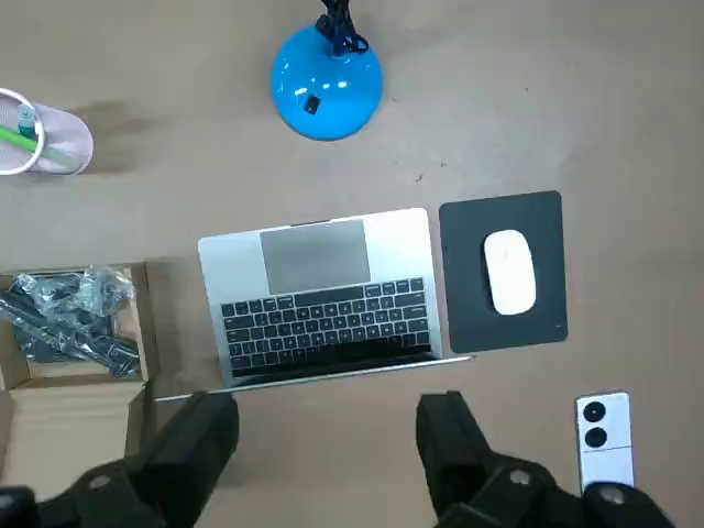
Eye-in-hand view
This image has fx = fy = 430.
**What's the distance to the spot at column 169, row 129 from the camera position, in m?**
The depth is 0.548m.

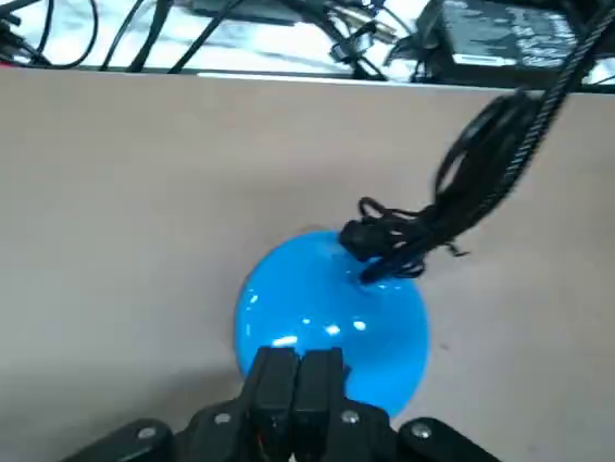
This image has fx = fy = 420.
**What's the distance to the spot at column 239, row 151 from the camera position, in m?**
The depth is 0.323m.

